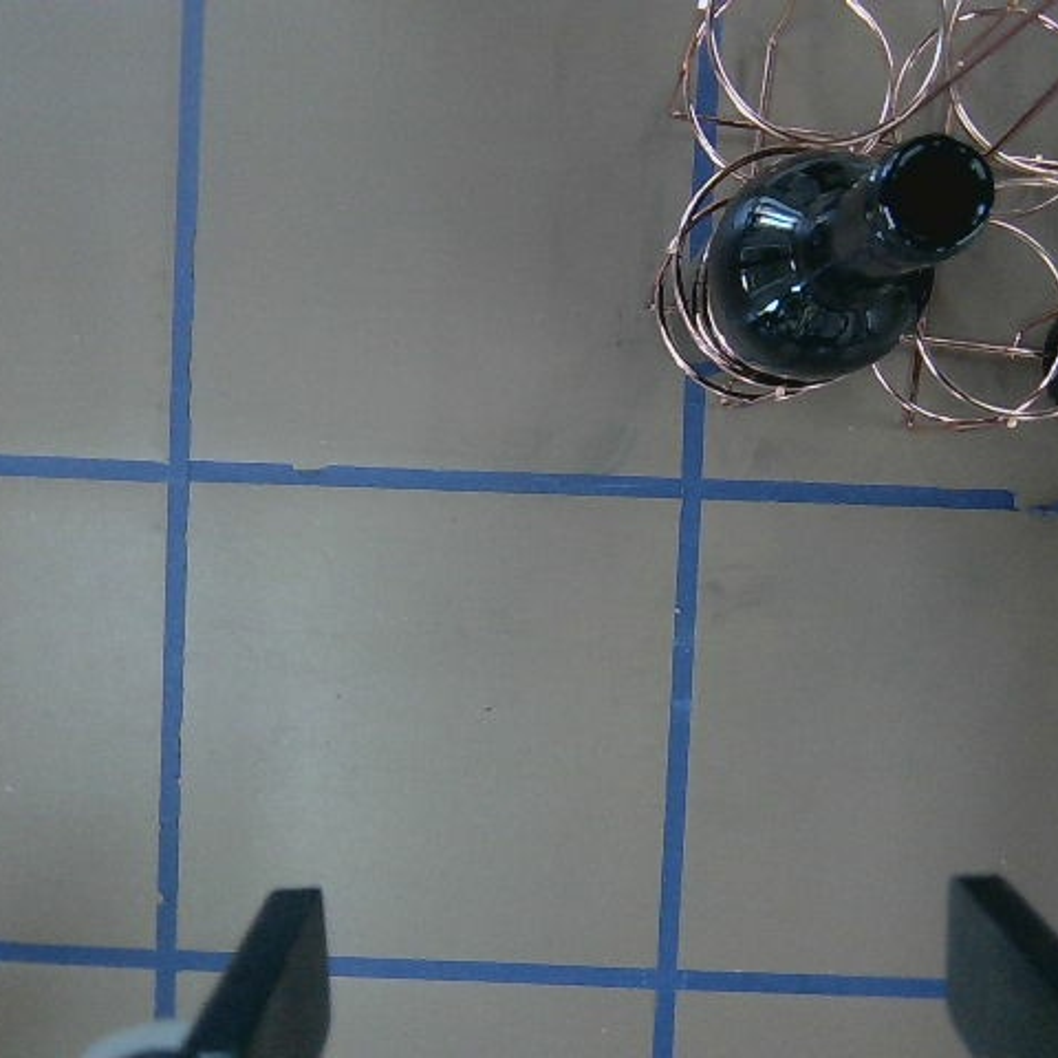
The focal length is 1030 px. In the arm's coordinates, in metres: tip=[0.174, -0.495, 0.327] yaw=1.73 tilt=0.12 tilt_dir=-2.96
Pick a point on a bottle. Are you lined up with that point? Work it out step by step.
Bottle: pixel (825, 247)
Spot straight below the gripper: (584, 658)
Gap right in the image ≈ 0.066 m
Gap up in the image ≈ 0.136 m
Image right, in the arm's axes = (cos(yaw), sin(yaw)) = (cos(1.73), sin(1.73)) = (-0.159, 0.987)
Image up, in the arm's axes = (-sin(yaw), cos(yaw)) = (-0.987, -0.159)
Move = gap right × image right + gap up × image up = 0.066 × (-0.159, 0.987) + 0.136 × (-0.987, -0.159) = (-0.145, 0.044) m
Goal = tip + move = (0.174, -0.495) + (-0.145, 0.044) = (0.029, -0.451) m
Distance to move = √((-0.145)² + 0.044²) = 0.152 m
Lined up (within 0.02 m)? 0.152 ≥ 0.02, so no
